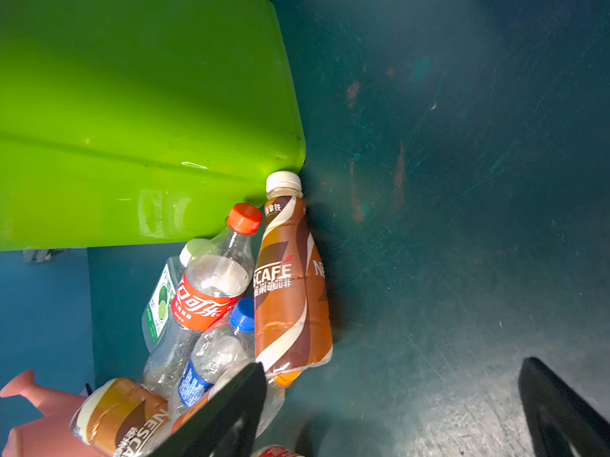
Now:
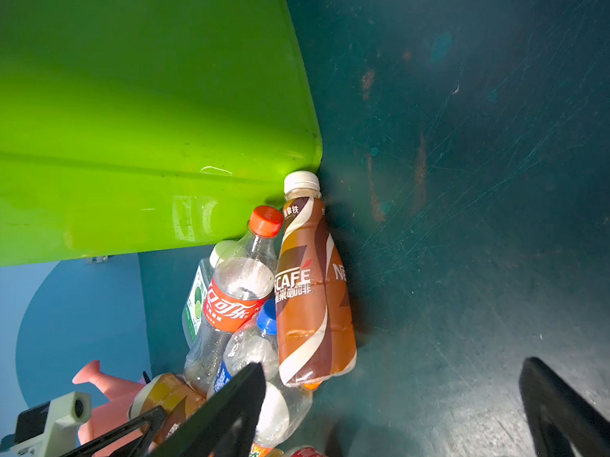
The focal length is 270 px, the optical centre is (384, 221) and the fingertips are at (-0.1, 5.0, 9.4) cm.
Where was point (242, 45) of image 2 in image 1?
[233, 47]
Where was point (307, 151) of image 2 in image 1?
[291, 153]
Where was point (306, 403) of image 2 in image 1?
[277, 401]
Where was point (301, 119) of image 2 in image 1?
[287, 122]
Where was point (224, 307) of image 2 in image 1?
[195, 304]
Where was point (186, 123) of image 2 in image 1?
[175, 116]
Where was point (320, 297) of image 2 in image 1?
[300, 291]
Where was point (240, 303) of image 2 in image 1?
[212, 301]
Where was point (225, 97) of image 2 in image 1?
[215, 95]
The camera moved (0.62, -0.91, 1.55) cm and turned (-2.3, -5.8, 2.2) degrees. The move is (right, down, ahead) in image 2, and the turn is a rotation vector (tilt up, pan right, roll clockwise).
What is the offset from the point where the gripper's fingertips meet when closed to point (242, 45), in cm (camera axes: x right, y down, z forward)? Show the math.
Same point in image 1: (233, 47)
Lens distortion: small, but non-square pixels can throw off triangulation
Estimated depth: about 22.9 cm
Right of the camera: about -12.1 cm
Down from the camera: about -14.0 cm
From the fingertips = (right, down, depth) - fingertips = (-12.1, -14.0, 22.9) - (-0.1, 5.0, 9.4) = (-12.0, -19.0, 13.5) cm
Between the fingers? no
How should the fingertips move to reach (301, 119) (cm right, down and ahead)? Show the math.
Same point in image 1: (287, 122)
Lens distortion: small, but non-square pixels can throw off triangulation
Estimated depth: about 25.5 cm
Right of the camera: about -7.9 cm
Down from the camera: about -9.0 cm
From the fingertips = (right, down, depth) - fingertips = (-7.9, -9.0, 25.5) - (-0.1, 5.0, 9.4) = (-7.8, -14.0, 16.1) cm
Between the fingers? no
